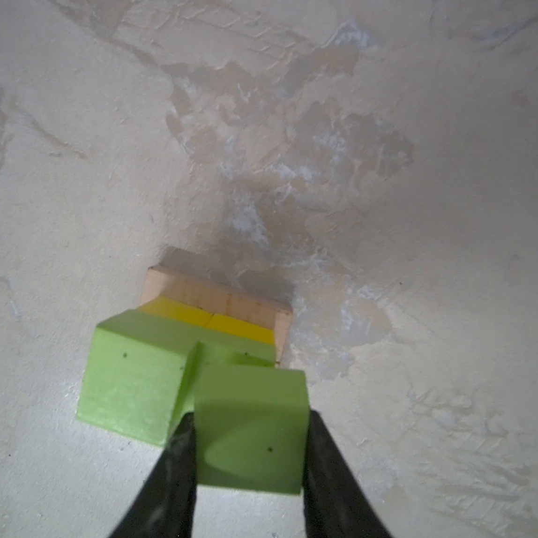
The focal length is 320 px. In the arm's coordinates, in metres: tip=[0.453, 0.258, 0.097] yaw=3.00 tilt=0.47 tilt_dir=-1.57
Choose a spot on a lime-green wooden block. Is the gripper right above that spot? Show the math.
Lime-green wooden block: pixel (253, 412)
Where the gripper would land: (246, 435)
Offset right in the picture ~ 0.003 m
Offset up in the picture ~ 0.010 m
Picture right, in the arm's axes = (cos(yaw), sin(yaw)) = (cos(3.00), sin(3.00)) = (-0.990, 0.141)
Picture up, in the arm's axes = (-sin(yaw), cos(yaw)) = (-0.141, -0.990)
Move = offset right * picture right + offset up * picture up = 0.003 * (-0.990, 0.141) + 0.010 * (-0.141, -0.990) = (-0.004, -0.009) m
Goal = tip + move = (0.453, 0.258) + (-0.004, -0.009) = (0.449, 0.249) m
Length of the move = sqrt((-0.004)**2 + (-0.009)**2) = 0.010 m
Lined up (within 0.02 m)? 0.010 < 0.02, so yes
